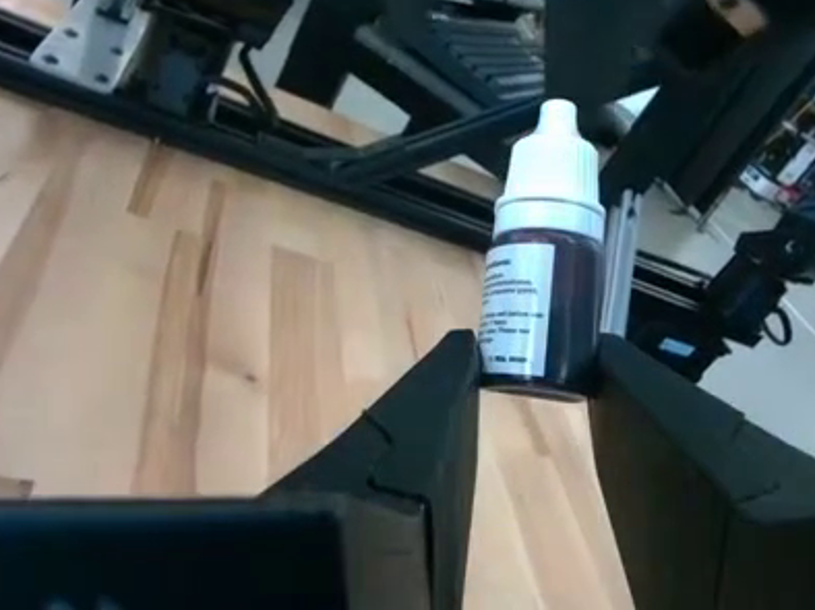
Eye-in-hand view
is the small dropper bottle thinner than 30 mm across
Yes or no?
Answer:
Yes
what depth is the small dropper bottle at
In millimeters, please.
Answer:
98 mm
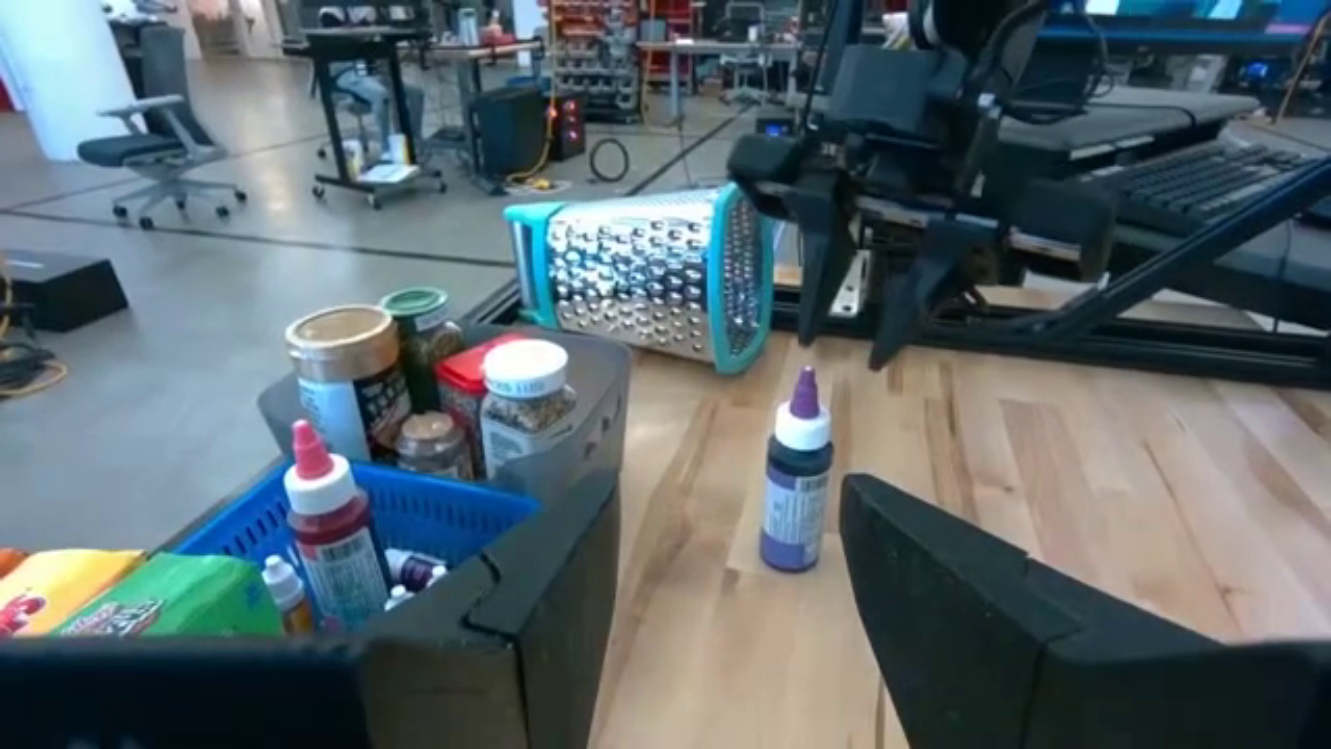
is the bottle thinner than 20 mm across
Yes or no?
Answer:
No
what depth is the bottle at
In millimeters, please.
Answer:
353 mm
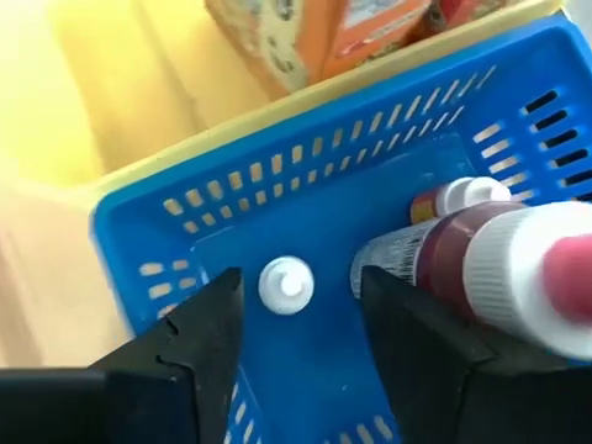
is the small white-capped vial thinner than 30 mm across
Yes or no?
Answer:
Yes
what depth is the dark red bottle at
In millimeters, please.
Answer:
67 mm
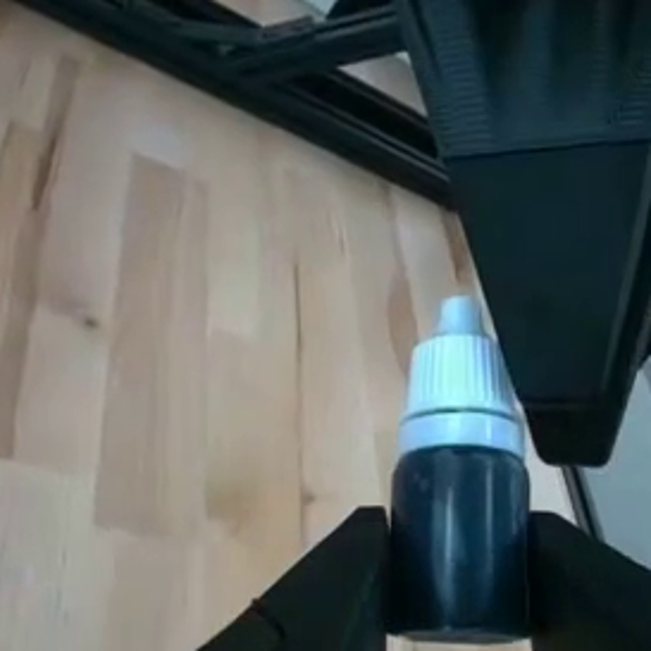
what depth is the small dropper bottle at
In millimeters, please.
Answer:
98 mm
